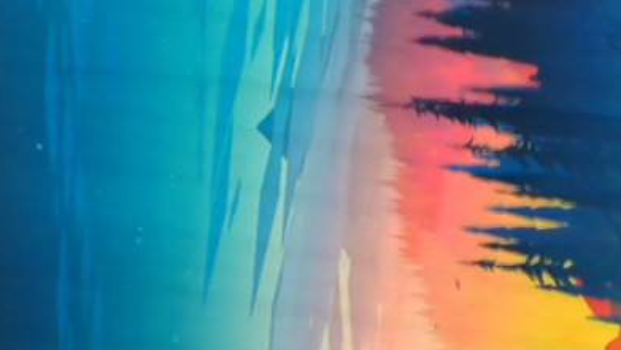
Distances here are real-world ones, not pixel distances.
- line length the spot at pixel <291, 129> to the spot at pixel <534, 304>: 0.22 m.
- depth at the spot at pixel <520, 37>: 0.56 m.
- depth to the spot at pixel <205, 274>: 0.51 m.
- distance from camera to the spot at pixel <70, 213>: 0.50 m.
